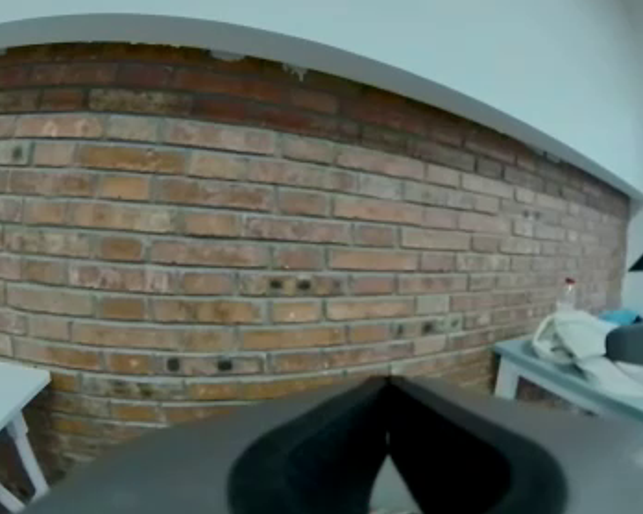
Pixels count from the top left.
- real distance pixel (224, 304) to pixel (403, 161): 0.52 m
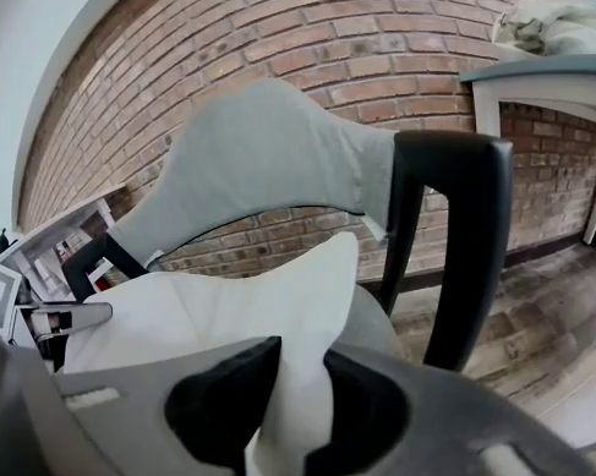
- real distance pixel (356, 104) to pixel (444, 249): 0.59 m
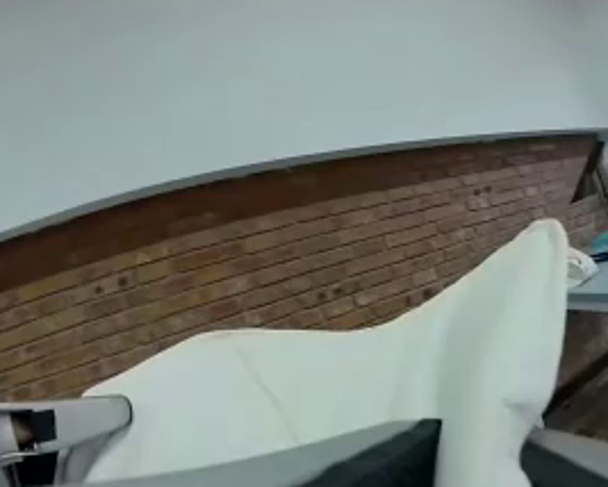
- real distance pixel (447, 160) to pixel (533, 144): 0.60 m
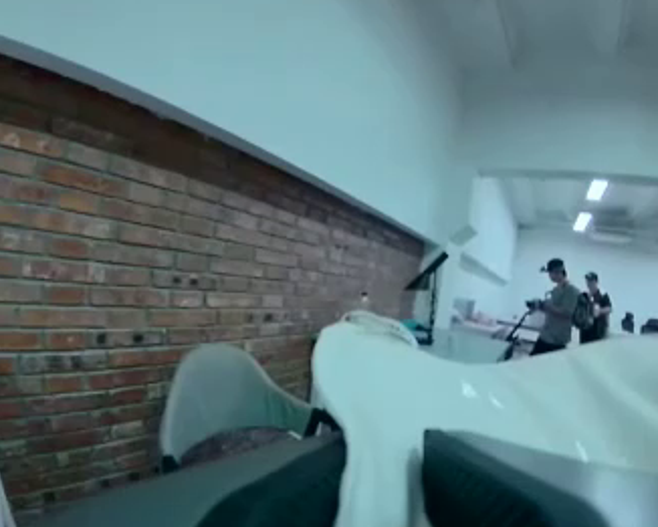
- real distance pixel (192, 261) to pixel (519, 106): 2.64 m
